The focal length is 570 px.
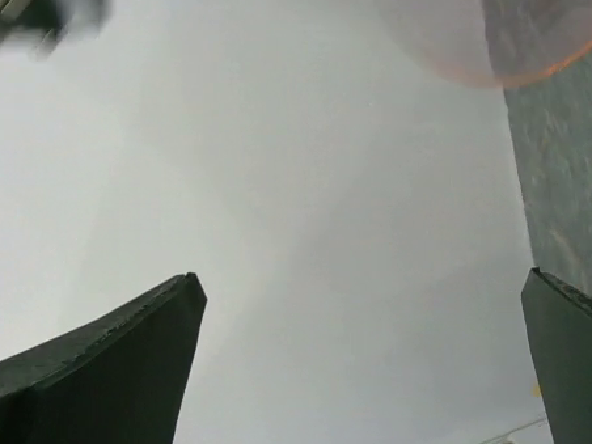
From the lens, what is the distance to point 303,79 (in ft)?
2.482

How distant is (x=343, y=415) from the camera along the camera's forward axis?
0.819m

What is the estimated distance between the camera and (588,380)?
98mm

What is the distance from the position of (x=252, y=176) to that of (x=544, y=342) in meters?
0.654

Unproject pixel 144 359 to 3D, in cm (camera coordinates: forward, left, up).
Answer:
(11.2, 2.8, -2.6)

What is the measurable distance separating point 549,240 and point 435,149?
205 mm

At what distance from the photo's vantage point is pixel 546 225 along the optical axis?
75.4 cm

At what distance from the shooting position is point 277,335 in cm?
79.1

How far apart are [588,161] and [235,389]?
0.546m

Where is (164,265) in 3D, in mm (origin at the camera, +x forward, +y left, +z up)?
(759, 166, -56)

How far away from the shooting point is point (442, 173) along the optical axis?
2.617ft

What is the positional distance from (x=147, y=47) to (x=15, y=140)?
19.2 centimetres

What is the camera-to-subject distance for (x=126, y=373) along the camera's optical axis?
0.339 ft

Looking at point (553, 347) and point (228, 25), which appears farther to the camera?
point (228, 25)

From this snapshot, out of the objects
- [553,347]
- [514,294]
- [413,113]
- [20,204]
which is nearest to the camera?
[553,347]

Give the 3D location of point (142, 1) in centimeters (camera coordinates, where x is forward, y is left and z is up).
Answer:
(71.9, 18.7, 27.2)

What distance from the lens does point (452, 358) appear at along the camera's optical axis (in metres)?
0.833

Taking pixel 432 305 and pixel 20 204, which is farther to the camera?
pixel 432 305

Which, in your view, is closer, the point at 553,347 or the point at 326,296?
the point at 553,347

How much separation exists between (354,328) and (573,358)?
71.2 centimetres

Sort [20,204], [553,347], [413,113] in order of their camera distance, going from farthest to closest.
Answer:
[413,113]
[20,204]
[553,347]

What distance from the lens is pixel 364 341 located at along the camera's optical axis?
2.658 feet

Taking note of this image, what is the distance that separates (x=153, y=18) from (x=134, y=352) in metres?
0.691
